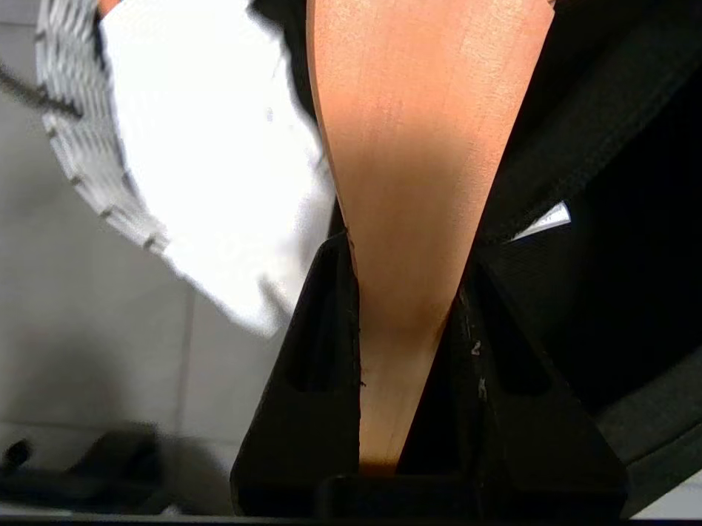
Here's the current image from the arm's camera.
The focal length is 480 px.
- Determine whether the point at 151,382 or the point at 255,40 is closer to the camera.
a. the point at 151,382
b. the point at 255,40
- b
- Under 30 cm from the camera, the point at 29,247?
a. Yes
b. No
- b
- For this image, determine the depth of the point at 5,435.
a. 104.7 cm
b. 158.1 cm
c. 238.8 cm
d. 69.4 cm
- d
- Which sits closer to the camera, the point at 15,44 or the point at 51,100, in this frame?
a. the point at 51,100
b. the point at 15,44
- a
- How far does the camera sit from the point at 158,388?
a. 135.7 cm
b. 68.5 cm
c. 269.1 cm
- b
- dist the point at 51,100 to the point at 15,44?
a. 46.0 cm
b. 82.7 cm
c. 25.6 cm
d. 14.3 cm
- a
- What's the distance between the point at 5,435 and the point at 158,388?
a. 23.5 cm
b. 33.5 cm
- a
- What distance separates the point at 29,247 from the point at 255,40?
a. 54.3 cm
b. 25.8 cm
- a
